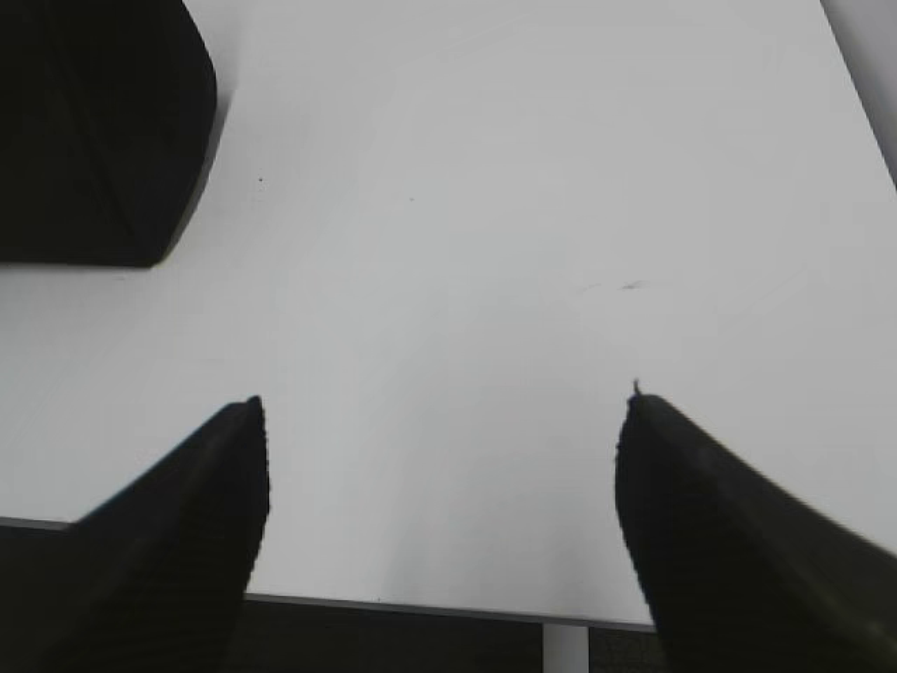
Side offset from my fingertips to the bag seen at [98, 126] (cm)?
left by 16.4
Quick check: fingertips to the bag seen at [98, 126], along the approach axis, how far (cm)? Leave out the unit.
25.0
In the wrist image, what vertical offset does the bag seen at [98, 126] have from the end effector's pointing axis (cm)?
up by 1.5
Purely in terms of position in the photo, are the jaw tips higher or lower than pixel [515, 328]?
lower
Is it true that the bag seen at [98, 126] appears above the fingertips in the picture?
yes
